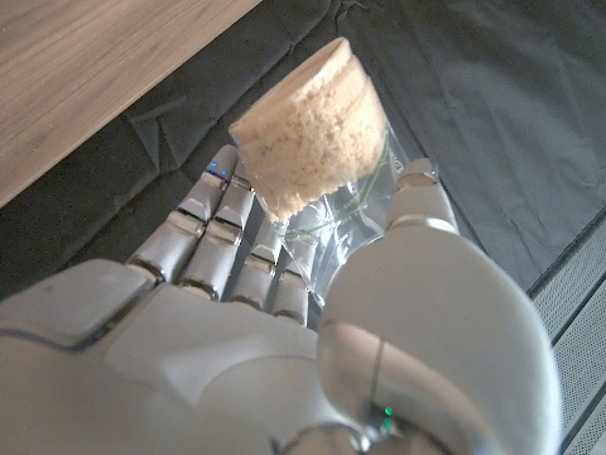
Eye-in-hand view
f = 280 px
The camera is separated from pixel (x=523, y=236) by 73 cm.
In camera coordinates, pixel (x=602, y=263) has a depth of 121 cm.
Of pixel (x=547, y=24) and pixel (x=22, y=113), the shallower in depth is pixel (x=22, y=113).
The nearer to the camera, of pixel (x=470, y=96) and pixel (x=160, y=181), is pixel (x=160, y=181).
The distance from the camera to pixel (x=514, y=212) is 71 cm.
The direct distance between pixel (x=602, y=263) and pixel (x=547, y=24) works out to 99 cm.
